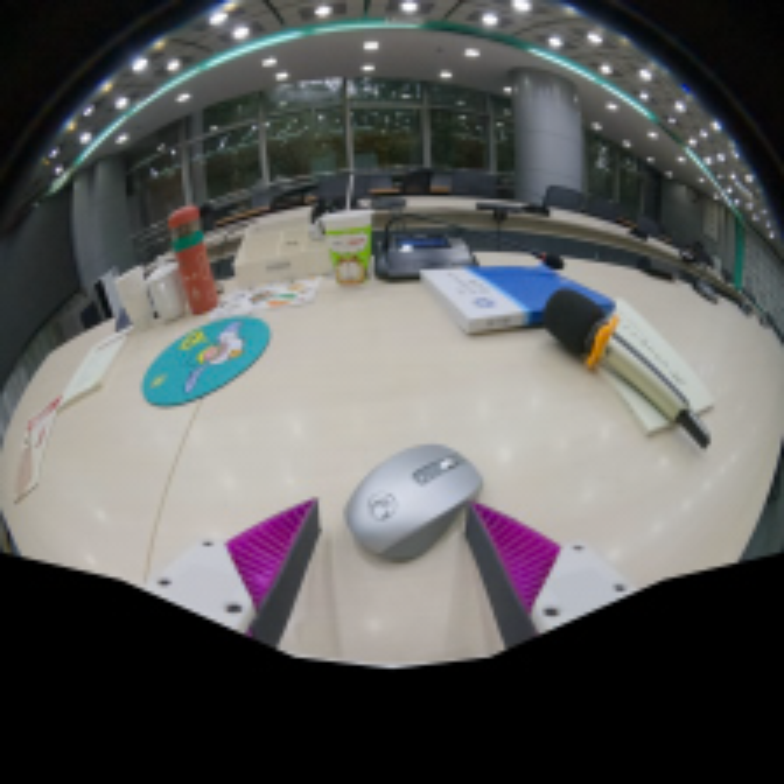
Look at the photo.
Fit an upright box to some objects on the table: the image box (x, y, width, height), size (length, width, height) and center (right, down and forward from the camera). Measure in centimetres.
silver computer mouse: [346, 444, 137, 116]; [8.7, 5.7, 3.3]; [1.4, 7.4, 19.3] cm

